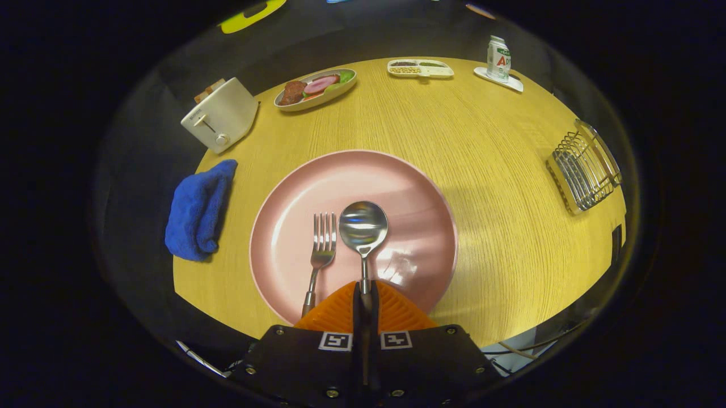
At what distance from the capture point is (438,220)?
0.16 m

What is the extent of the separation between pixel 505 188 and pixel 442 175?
8.1 cm

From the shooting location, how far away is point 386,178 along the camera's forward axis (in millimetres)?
192

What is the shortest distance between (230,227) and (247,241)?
5.4 cm

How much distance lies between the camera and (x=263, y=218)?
0.19m

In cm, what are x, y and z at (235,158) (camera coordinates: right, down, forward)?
(-27.7, -12.8, 30.5)

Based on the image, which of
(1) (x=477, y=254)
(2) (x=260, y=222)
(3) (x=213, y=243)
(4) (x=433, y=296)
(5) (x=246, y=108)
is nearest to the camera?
(4) (x=433, y=296)

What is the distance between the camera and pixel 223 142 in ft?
0.95

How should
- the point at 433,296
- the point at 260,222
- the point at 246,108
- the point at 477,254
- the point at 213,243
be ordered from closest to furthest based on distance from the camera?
the point at 433,296
the point at 477,254
the point at 260,222
the point at 213,243
the point at 246,108

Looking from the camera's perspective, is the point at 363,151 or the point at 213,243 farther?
the point at 213,243

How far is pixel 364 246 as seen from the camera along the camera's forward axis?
0.525 feet

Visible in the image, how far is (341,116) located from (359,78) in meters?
0.20

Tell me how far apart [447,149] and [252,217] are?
0.28 meters

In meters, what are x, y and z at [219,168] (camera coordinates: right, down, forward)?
(-0.280, -0.095, 0.261)

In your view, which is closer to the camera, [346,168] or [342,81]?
[346,168]

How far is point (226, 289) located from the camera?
0.646 ft

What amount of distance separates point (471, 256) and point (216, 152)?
1.734ft

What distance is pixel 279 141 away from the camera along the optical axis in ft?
0.94

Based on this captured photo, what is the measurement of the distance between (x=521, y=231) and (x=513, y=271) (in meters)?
0.05

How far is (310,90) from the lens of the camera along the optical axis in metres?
0.31

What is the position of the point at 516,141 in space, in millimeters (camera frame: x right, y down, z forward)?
(221, -119, 190)

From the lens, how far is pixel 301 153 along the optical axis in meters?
0.26
